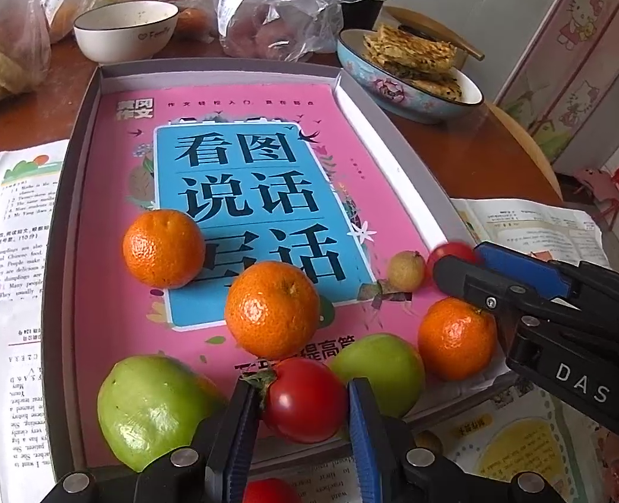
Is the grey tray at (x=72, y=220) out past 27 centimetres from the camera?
No.
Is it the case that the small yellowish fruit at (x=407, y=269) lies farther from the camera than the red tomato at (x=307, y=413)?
Yes.
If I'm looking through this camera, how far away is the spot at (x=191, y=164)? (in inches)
Roughly 9.0 inches.
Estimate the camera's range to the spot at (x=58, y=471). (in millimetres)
Roughly 84 millimetres from the viewpoint.
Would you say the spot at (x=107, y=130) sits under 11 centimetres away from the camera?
No.
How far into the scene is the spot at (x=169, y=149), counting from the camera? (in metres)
It's about 0.235 metres away.
